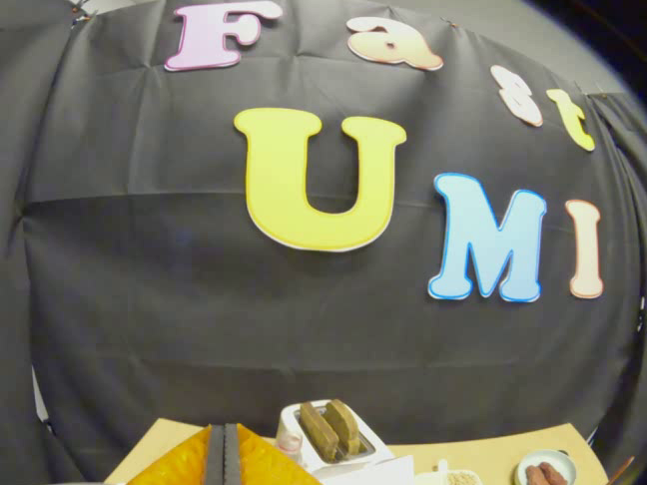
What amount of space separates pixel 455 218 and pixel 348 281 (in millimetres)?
308

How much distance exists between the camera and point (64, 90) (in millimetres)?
586

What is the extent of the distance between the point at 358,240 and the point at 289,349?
0.296m

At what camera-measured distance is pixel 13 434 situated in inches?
13.04

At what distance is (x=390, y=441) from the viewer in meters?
0.669

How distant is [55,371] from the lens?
0.516 m

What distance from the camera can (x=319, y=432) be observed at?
0.399 metres

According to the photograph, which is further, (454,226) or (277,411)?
(454,226)

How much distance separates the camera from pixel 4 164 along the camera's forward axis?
44.7 cm

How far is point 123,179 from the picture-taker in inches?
23.26

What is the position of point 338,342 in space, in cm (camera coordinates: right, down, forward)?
(4.1, 23.8, 65.2)

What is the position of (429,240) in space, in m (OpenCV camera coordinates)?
(0.240, -0.014, 0.690)

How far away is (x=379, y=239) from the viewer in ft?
2.202

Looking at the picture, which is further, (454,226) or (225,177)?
(454,226)

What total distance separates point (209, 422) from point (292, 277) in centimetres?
42.8

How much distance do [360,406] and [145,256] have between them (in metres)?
0.624

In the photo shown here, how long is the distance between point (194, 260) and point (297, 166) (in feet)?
1.009

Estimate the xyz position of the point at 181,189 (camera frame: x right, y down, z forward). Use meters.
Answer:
(-0.285, -0.135, 0.609)

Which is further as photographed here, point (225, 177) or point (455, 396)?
point (455, 396)

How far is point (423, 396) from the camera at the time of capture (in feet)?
2.250

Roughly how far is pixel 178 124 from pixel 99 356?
2.110ft
